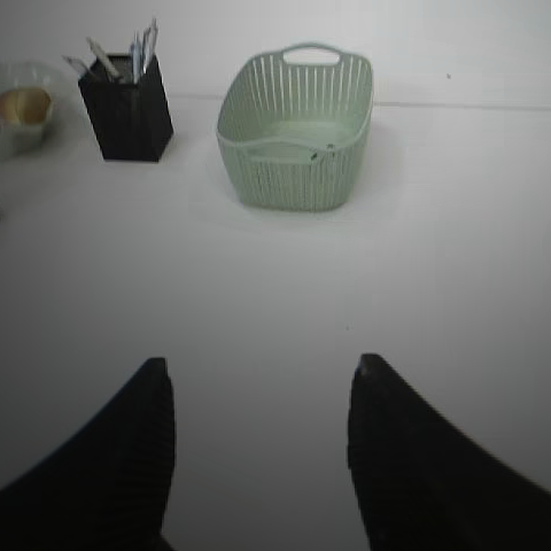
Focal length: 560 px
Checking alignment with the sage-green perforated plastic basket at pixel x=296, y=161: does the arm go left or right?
right

